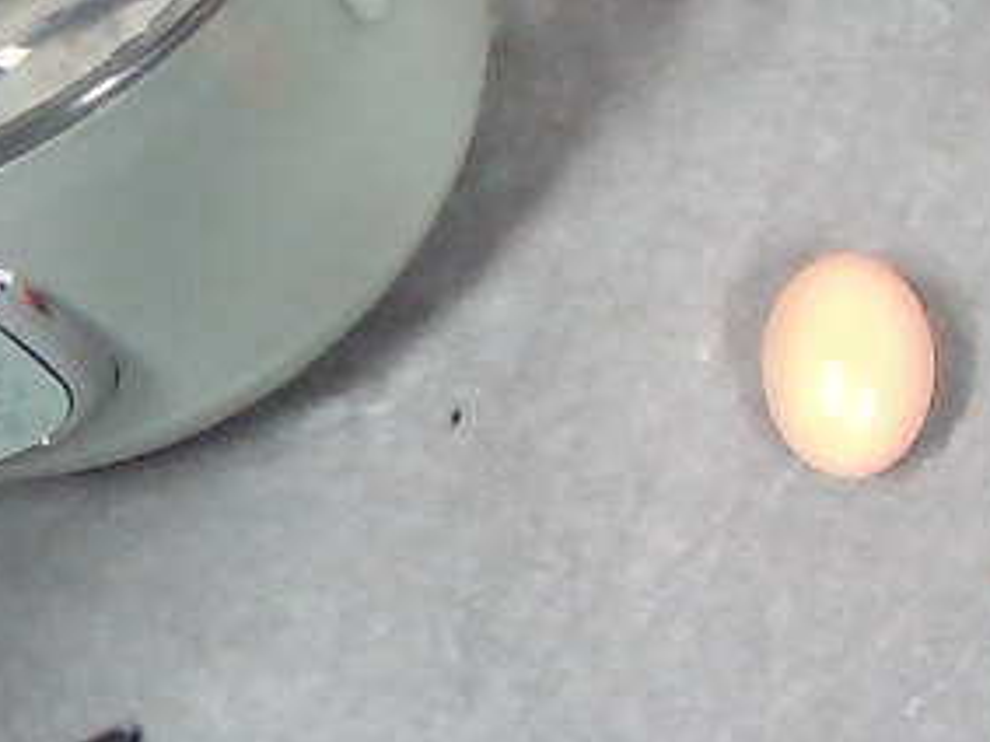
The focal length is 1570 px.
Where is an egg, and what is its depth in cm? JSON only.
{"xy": [848, 365], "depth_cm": 37.7}
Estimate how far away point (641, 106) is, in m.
0.455
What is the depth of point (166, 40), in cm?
31.4
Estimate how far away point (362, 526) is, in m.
0.412
